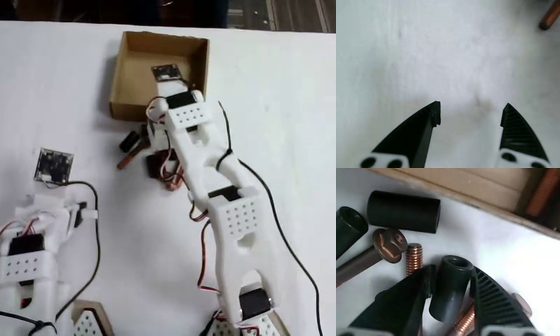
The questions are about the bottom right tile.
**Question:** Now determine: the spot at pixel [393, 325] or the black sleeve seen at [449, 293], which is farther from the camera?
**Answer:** the black sleeve seen at [449, 293]

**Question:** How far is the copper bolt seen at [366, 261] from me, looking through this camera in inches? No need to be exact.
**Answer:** 5 in

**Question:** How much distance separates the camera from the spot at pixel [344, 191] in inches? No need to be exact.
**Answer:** 4 in

